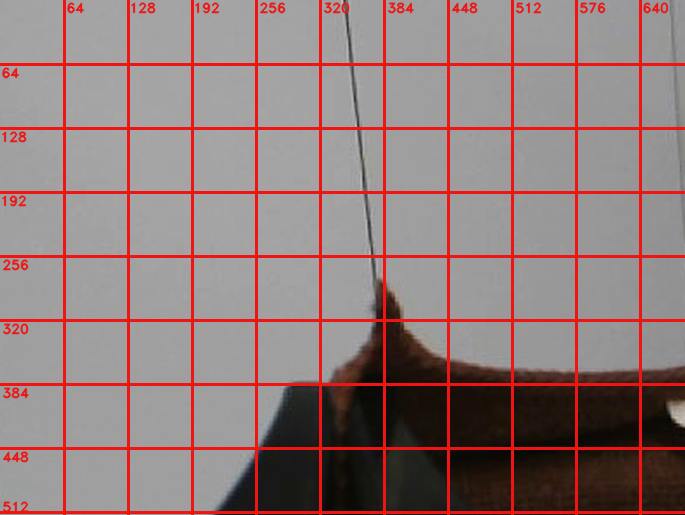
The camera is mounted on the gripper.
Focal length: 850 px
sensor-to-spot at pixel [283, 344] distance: 33.1 inches.
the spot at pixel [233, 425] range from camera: 32.6 inches.
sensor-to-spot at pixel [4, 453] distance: 28.7 inches.
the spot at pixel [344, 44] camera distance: 32.8 inches.
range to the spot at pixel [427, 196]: 35.2 inches.
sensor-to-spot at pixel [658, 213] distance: 40.4 inches.
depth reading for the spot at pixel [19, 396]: 28.7 inches.
